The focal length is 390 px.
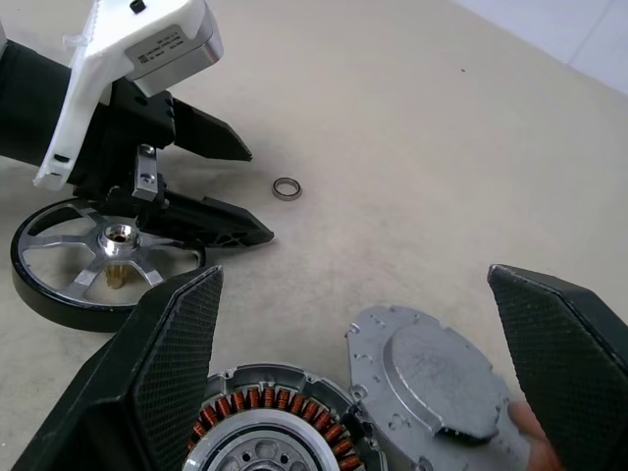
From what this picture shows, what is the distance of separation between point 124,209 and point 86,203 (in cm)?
2.6

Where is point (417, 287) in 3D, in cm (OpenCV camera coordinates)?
(6.6, 3.1, 23.6)

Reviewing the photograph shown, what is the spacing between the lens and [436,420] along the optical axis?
13.6 centimetres

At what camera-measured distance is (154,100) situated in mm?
191

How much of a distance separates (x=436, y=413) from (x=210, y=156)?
19.8 centimetres

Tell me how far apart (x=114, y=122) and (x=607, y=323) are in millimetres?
183

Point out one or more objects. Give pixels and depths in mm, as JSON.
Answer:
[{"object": "motor housing", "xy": [266, 431], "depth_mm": 139}]

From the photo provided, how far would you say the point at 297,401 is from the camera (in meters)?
0.15

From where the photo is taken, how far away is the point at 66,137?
6.04 inches

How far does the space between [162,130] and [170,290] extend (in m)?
0.13

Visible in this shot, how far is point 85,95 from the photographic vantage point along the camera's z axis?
0.14 m

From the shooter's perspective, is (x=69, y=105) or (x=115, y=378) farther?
(x=69, y=105)

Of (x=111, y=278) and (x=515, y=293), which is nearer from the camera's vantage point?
(x=515, y=293)

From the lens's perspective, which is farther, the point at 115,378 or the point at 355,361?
the point at 355,361

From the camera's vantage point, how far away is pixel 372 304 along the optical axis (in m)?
0.22

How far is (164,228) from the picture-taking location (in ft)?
0.63

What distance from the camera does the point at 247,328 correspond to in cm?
19.8

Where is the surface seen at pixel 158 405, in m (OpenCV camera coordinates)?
(-0.025, 0.027, 0.063)
